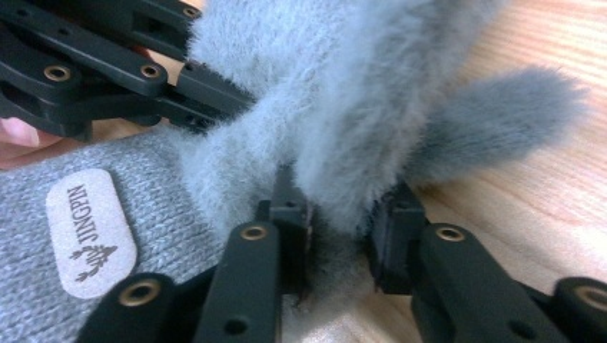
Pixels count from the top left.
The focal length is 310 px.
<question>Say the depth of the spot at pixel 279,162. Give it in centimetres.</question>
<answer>Maybe 9.3 centimetres.</answer>
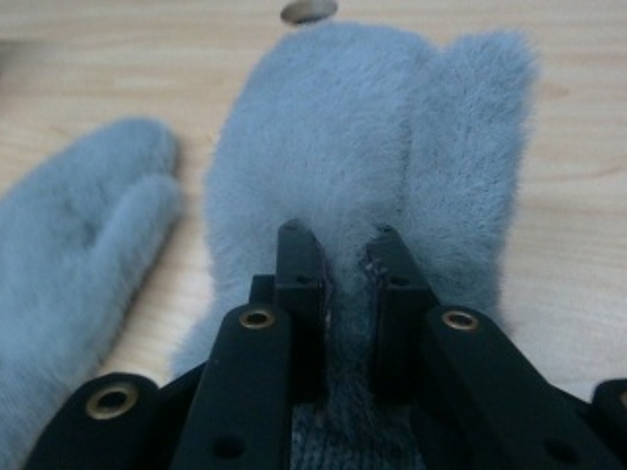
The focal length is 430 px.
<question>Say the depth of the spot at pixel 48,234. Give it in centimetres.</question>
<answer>Maybe 20.8 centimetres.</answer>
